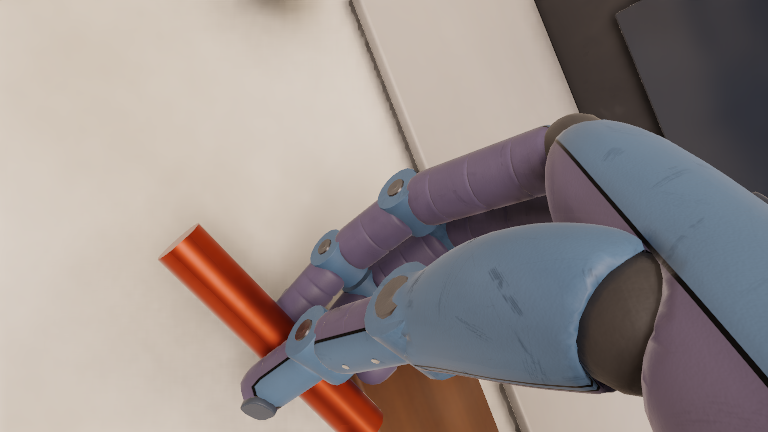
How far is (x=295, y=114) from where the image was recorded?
0.264 metres

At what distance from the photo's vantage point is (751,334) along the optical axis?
66 millimetres

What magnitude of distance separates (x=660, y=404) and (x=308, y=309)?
109mm

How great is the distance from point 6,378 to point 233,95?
0.445ft

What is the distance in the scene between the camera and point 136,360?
0.594 feet

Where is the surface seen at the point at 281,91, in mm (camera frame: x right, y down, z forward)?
(-48, -58, 262)

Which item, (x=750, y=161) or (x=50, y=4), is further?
(x=750, y=161)

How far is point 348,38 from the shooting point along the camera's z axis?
0.309m

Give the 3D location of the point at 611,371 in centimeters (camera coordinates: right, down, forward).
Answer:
(3.4, 2.3, 8.3)

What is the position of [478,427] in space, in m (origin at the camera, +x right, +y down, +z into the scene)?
(0.046, 0.104, 0.274)

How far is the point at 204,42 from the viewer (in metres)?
0.238

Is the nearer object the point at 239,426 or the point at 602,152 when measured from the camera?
the point at 602,152

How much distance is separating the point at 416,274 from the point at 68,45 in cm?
15.6

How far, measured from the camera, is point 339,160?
0.903ft

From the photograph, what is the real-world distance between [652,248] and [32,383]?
0.543 ft

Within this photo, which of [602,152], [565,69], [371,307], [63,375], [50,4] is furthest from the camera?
[565,69]

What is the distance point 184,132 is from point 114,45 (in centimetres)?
4.0

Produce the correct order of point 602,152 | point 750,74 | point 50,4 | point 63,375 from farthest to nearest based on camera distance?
1. point 750,74
2. point 50,4
3. point 63,375
4. point 602,152

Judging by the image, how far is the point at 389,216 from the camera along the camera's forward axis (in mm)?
170

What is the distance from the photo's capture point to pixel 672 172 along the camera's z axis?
0.095m

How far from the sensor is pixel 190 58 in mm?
231

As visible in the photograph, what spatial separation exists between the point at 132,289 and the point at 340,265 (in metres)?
0.071

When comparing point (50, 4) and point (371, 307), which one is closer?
point (371, 307)
